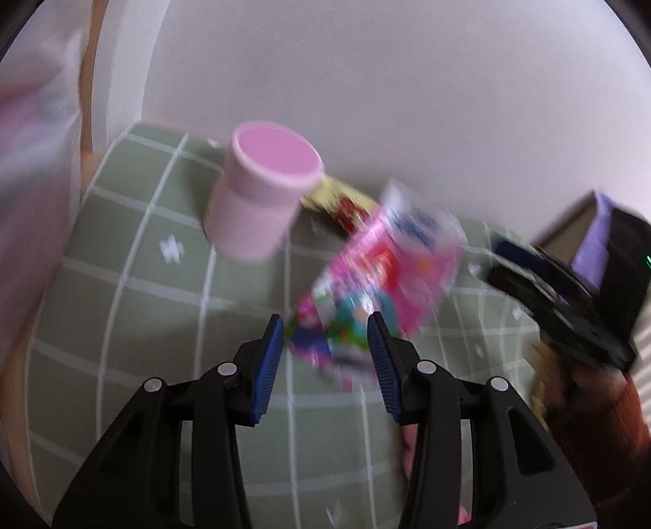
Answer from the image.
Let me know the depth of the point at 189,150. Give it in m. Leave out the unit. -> 0.162
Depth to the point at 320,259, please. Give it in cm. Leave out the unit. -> 17.7
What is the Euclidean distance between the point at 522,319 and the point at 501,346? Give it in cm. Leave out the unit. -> 6.0
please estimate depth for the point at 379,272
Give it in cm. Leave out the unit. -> 13.5
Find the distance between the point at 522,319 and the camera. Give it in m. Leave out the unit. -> 0.274
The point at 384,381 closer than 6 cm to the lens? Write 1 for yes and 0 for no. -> 0
